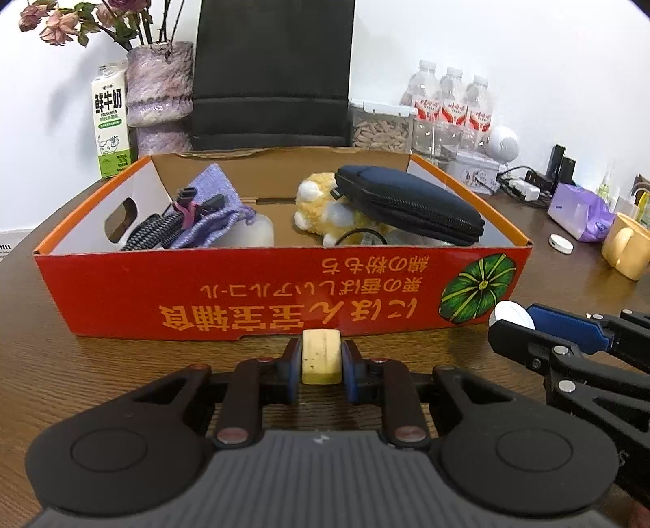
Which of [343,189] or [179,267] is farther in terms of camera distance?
[343,189]

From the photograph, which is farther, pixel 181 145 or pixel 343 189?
pixel 181 145

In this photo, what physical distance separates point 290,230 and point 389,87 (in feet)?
1.377

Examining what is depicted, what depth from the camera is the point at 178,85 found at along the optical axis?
1.311 ft

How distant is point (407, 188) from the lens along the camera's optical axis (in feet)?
0.531

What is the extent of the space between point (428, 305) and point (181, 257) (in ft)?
0.485

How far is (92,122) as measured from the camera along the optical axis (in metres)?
0.489

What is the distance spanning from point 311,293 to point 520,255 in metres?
0.141

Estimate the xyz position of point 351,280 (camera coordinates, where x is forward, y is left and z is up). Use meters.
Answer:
(0.162, -0.016, -0.004)

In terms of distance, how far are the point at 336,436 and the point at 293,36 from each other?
509mm

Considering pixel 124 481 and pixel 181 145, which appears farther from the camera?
pixel 181 145

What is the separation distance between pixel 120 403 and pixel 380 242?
0.647 ft

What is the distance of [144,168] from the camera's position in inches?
11.30

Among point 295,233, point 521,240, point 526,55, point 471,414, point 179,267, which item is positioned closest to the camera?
point 471,414

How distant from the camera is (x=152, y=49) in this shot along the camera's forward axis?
1.097 feet

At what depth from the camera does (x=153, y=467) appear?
0.140ft

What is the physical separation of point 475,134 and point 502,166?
0.109m

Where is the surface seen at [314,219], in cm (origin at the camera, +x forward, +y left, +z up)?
(27.6, 0.7, 4.8)

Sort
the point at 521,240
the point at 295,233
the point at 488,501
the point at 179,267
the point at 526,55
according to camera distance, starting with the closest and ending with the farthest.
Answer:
the point at 488,501
the point at 179,267
the point at 521,240
the point at 295,233
the point at 526,55

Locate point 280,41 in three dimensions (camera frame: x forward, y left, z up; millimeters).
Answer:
(371, 67, 361)

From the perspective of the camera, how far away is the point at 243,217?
181mm

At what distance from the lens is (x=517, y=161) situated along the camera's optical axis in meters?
0.599

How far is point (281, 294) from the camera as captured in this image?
6.37 inches
